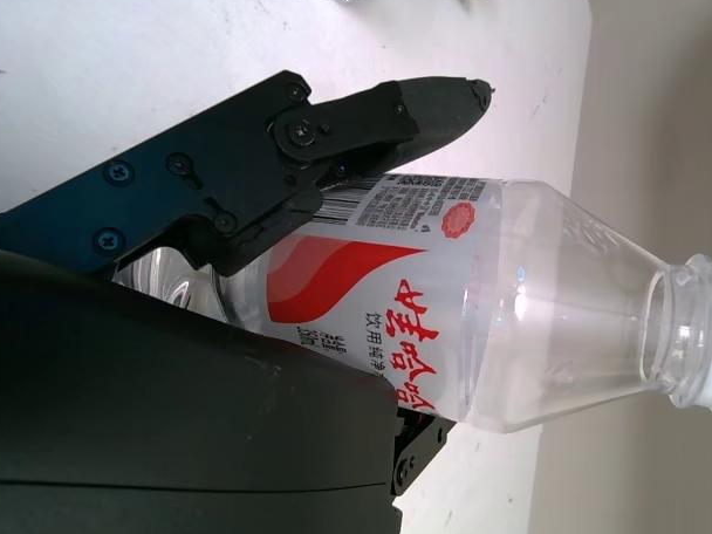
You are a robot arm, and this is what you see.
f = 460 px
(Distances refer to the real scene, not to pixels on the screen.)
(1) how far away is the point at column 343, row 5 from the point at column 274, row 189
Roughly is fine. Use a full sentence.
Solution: A straight line from the point at column 274, row 189 to the point at column 343, row 5 would be 20 cm long.
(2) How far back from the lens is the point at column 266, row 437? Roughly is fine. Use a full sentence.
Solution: The estimated depth of the point at column 266, row 437 from the camera is 7 cm.
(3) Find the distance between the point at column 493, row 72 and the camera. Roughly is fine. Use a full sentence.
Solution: The z-distance from the camera to the point at column 493, row 72 is 41 cm.
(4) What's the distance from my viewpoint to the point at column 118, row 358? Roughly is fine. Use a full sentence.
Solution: The estimated depth of the point at column 118, row 358 from the camera is 5 cm.
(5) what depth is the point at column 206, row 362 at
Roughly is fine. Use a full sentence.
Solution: The point at column 206, row 362 sits 6 cm from the camera.
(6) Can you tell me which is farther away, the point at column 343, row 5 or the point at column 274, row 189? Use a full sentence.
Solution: Of the point at column 343, row 5 and the point at column 274, row 189, the camera is farther from the point at column 343, row 5.
